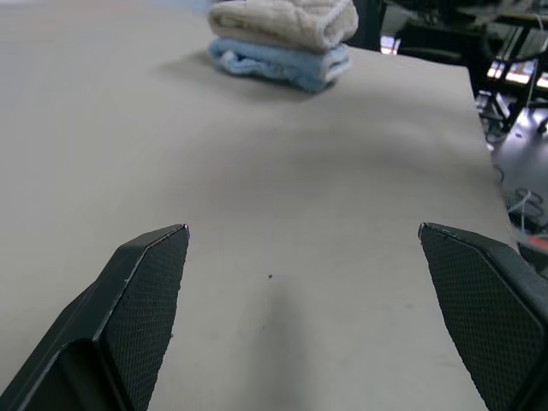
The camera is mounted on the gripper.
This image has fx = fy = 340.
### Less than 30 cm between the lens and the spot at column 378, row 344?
Yes.

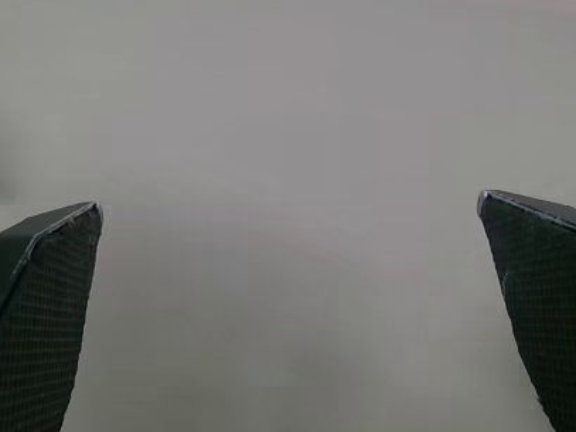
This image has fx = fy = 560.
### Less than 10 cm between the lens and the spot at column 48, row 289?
Yes.

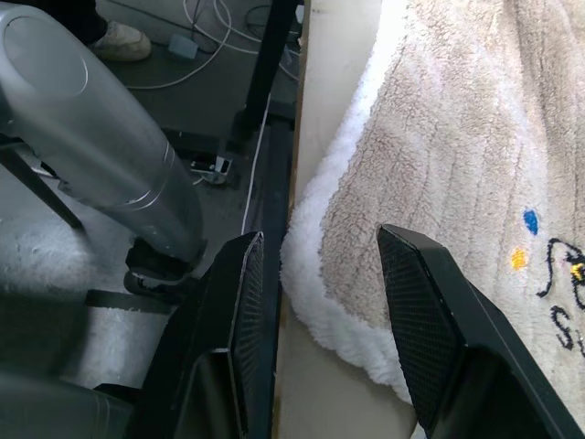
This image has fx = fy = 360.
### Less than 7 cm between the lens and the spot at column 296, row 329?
No.

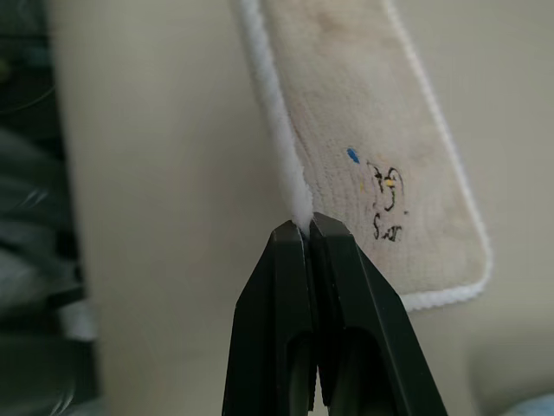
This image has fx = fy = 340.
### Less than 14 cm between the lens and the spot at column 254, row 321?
Yes.

